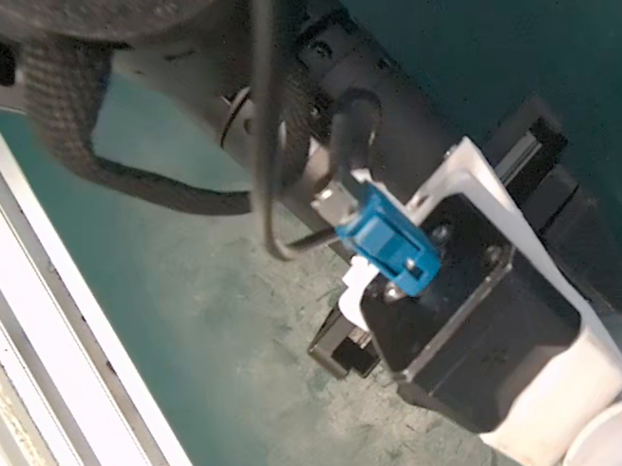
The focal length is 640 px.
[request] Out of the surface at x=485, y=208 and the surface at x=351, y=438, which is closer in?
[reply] The surface at x=485, y=208
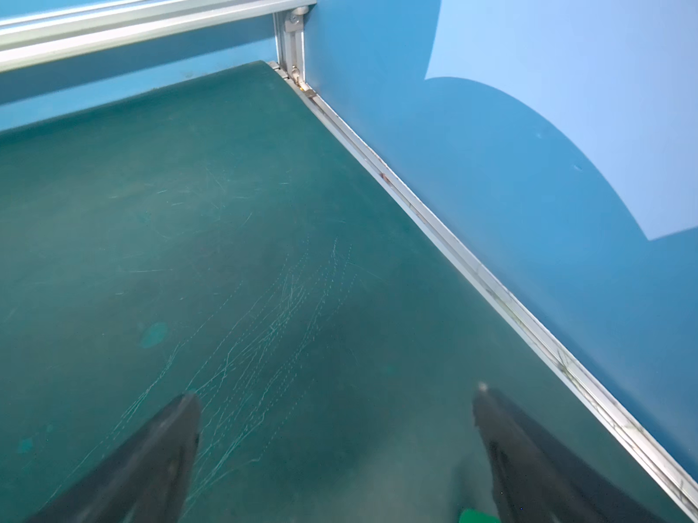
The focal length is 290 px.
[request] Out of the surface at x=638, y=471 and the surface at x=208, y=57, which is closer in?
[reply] The surface at x=638, y=471
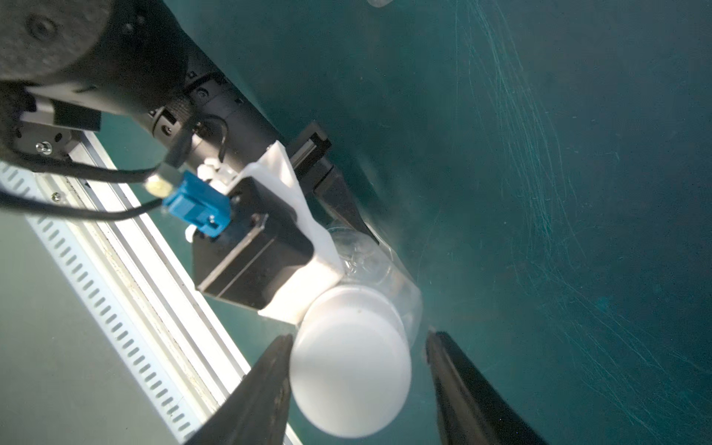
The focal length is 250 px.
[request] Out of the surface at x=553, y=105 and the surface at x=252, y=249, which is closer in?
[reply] The surface at x=252, y=249
